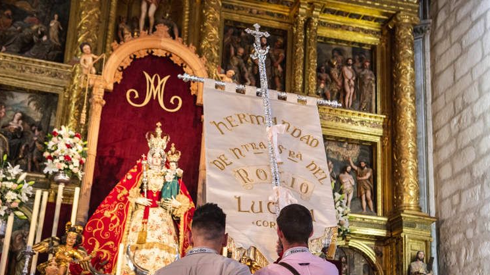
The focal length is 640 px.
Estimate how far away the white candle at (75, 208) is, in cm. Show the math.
Edge pixels: (77, 186), (72, 224)
True size ≈ 37.0 cm
Size in pixels = √((77 − 72)² + (224 − 186)²) = 38 px
Depth = focal length × true size / size in pixels = 640 × 37.0 / 38 = 623.2 cm
